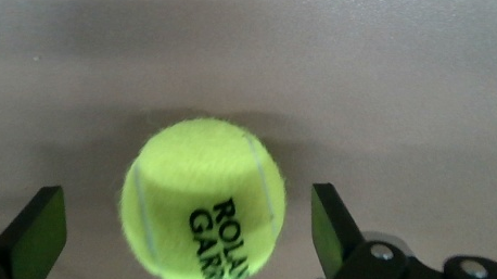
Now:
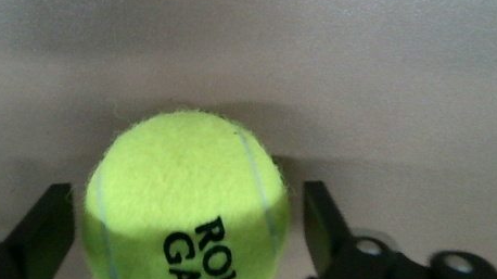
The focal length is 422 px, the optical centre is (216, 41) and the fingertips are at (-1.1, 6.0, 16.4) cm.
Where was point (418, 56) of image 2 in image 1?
[410, 60]
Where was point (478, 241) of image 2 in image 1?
[465, 227]
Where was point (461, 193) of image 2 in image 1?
[451, 184]
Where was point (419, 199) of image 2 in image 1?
[409, 189]
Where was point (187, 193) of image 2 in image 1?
[206, 181]
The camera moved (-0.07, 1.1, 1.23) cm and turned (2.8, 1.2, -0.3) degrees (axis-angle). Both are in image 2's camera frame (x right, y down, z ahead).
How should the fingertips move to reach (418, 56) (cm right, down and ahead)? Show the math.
Match in image 1: (410, 60)
Lens distortion: small
Corrected for the turn = (410, 60) rotated by (-2.8, -1.2, 0.3) degrees = (400, 81)
Disparity in y = 81 - 56 = 25 px
Pixels from centre = 81 - 41 = 40 px
Depth = (focal length * move down - pixels from centre * move ahead) / disparity = (422 * 1.1 - 40 * 1.23) / 25 = (464.2 - 49.2) / 25 = 415 / 25 = 16.6 cm
Right of the camera = (x - centre x) * depth / focal length = (418 - 216) * 16.6 / 422 = 7.9 cm
Down from the camera = (y - centre y) * depth / focal length = (56 - 41) * 16.6 / 422 = 0.6 cm
Offset = (right, down, depth) - fingertips = (7.9, 0.6, 16.6) - (-1.1, 6.0, 16.4) = (9.0, -5.4, 0.2) cm
Would the fingertips close on that exact spot? no
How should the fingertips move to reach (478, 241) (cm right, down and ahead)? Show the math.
Match in image 1: (465, 227)
Lens distortion: small
Corrected for the turn = (465, 227) rotated by (-2.8, -1.2, 0.3) degrees = (458, 251)
Disparity in x = 458 - 478 = -20 px
Pixels from centre = 458 - 216 = 242 px
Depth = (focal length * move right - pixels from centre * move ahead) / disparity = (422 * (-0.07) - 242 * 1.23) / (-20) = (-29.54 - 297.66) / (-20) = -327.2 / (-20) = 16.4 cm
Right of the camera ≈ 10.3 cm
Down from the camera ≈ 7.9 cm
Offset = (right, down, depth) - fingertips = (10.3, 7.9, 16.4) - (-1.1, 6.0, 16.4) = (11.4, 1.9, 0.0) cm
Would the fingertips close on that exact spot? no
